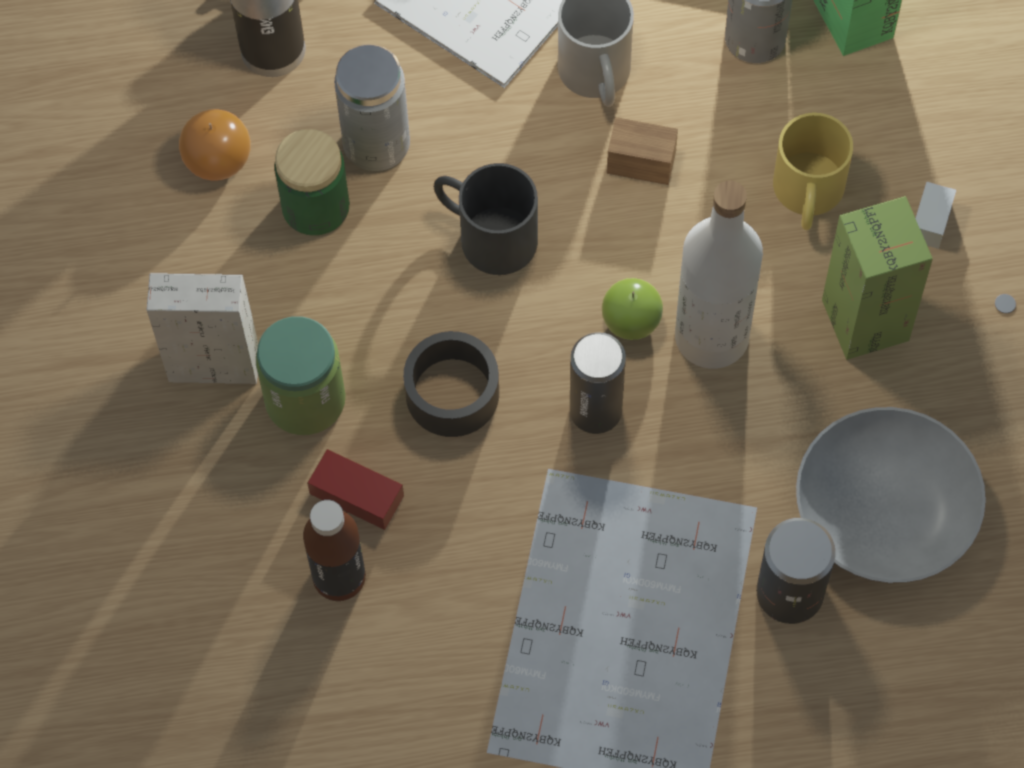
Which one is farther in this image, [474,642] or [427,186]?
[427,186]

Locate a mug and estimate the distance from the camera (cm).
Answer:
(595, 46), 277.4 cm

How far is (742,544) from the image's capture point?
2.661m

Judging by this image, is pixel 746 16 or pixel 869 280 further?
pixel 746 16

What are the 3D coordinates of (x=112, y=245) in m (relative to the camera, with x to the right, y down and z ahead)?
(-0.413, -0.143, 2.803)

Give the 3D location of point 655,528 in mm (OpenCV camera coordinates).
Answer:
(141, 142, 2669)

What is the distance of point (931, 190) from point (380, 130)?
0.567 metres

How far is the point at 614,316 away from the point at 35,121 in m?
0.659

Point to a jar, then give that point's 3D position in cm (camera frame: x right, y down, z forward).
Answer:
[311, 182], at (-20.0, -20.1, 270.6)

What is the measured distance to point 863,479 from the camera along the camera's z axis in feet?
8.803

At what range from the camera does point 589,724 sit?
2.589 metres

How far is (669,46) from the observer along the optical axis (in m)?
2.892

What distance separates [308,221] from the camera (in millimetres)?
2770

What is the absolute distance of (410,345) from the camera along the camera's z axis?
2753 mm

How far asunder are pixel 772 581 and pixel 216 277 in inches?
23.73

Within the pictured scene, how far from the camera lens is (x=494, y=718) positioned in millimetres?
2592

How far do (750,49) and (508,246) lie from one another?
1.165 feet

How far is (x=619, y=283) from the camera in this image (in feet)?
8.938
